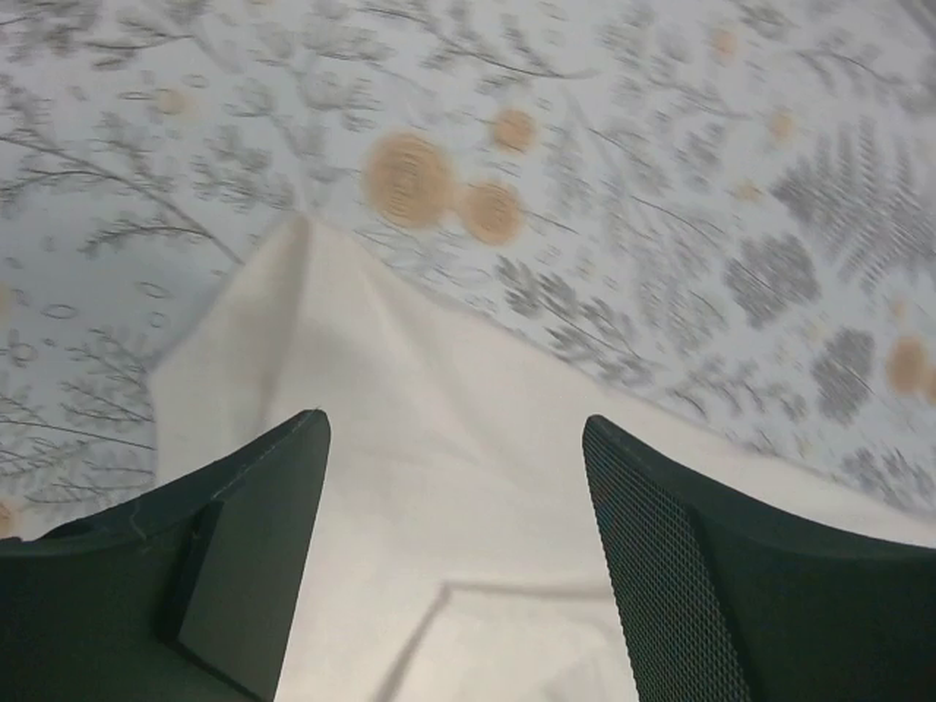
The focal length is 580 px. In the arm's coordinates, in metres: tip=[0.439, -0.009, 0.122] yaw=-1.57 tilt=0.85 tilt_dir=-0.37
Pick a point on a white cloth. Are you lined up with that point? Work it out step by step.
White cloth: pixel (457, 585)
Where the gripper would land if it went straight down: (358, 374)
Error right in the image ≈ 0.047 m
Error up in the image ≈ -0.105 m
Image right, in the arm's axes = (cos(yaw), sin(yaw)) = (cos(-1.57), sin(-1.57)) = (0.001, -1.000)
Image up, in the arm's axes = (-sin(yaw), cos(yaw)) = (1.000, 0.001)
Move = error right · image right + error up · image up = 0.047 · (0.001, -1.000) + (-0.105) · (1.000, 0.001) = (-0.105, -0.047) m
Target = tip + move = (0.439, -0.009) + (-0.105, -0.047) = (0.334, -0.056) m
Length of the move = √((-0.105)² + (-0.047)²) = 0.115 m
Lined up (within 0.02 m)? 0.115 ≥ 0.02, so no
